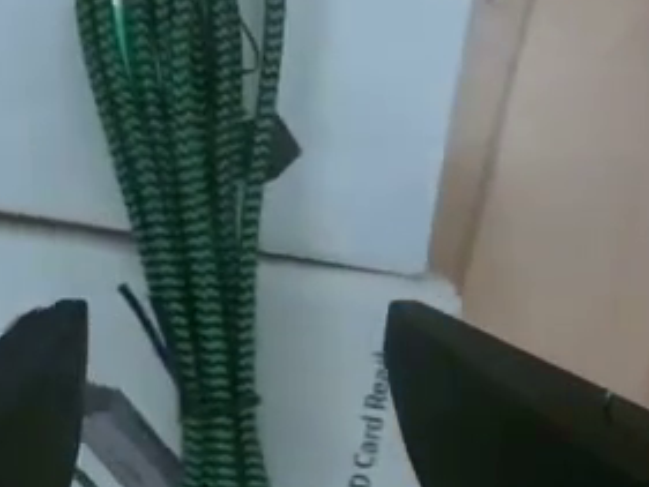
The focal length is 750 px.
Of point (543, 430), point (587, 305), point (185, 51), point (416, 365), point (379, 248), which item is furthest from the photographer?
point (587, 305)

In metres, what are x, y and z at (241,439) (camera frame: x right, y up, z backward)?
(-0.016, -0.037, -0.145)

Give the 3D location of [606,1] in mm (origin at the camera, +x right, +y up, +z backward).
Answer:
(56, 50, -164)

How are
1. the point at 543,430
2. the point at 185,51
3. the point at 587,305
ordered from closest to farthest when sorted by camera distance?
the point at 543,430, the point at 185,51, the point at 587,305

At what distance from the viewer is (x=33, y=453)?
2.97 inches

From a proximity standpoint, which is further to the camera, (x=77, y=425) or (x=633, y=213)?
(x=633, y=213)

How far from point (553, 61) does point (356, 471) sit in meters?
0.094

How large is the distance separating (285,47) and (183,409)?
0.238 ft

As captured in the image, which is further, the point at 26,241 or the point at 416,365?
the point at 26,241

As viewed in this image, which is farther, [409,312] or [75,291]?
[75,291]

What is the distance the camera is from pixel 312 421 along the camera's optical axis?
15.9 centimetres

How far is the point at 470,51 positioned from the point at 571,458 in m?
0.107

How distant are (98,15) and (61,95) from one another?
0.064ft

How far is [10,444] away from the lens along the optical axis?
0.068 m

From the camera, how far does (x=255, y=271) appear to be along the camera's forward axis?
0.142 m

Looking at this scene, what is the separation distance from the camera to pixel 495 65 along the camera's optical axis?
16.3 centimetres

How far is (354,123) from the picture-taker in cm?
14.8

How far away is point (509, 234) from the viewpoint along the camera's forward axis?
0.171m

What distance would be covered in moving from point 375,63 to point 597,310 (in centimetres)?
7.4

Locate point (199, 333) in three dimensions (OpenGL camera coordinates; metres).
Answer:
(-0.023, -0.017, -0.139)

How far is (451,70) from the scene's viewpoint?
148 millimetres

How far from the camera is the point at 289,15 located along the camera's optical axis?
142 millimetres
